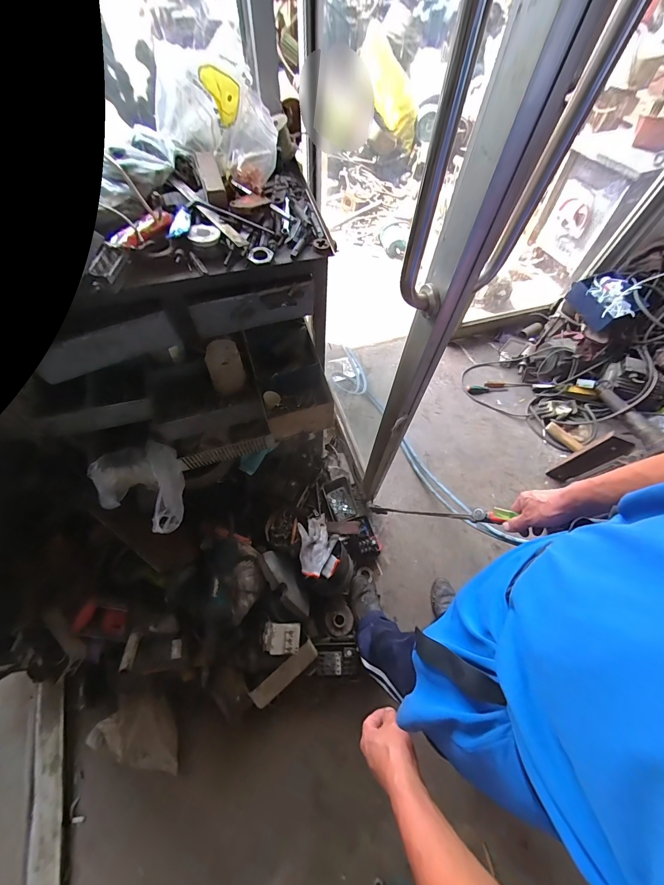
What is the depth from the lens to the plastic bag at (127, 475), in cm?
78.8
